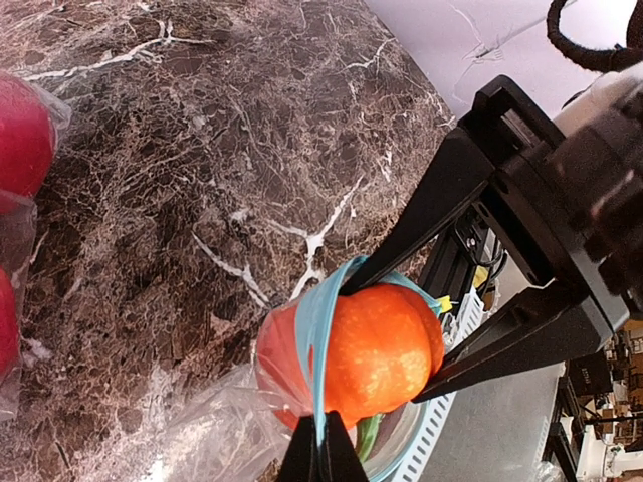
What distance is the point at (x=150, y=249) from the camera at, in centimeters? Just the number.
20.0
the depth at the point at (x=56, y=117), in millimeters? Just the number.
175
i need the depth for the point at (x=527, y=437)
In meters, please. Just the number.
0.433
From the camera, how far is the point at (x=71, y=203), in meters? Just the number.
0.175
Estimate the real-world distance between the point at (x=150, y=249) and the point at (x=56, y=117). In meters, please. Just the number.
0.114
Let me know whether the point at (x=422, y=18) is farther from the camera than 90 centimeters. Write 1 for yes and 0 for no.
0
